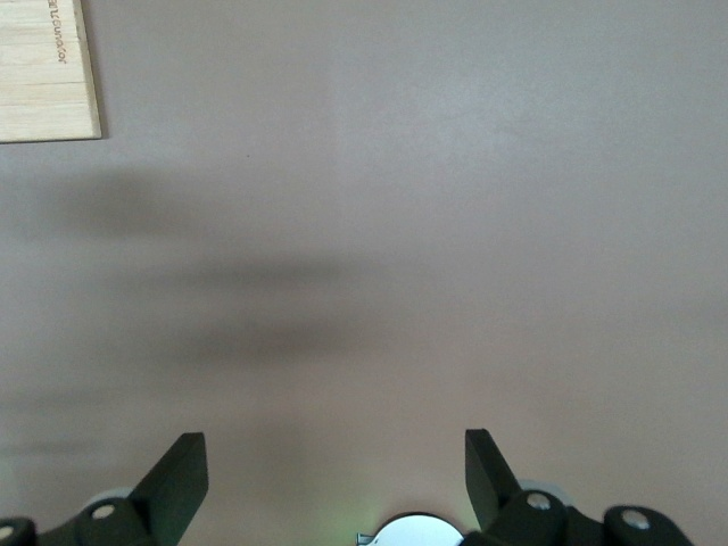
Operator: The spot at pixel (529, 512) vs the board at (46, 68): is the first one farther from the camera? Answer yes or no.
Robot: No
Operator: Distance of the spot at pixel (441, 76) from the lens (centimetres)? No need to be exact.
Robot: 52 centimetres
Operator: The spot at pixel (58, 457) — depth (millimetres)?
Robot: 671 millimetres
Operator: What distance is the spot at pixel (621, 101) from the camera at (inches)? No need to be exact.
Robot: 20 inches
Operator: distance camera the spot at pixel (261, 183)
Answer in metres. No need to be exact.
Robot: 0.56 metres
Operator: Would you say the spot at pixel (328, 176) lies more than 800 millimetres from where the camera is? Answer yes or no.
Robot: No
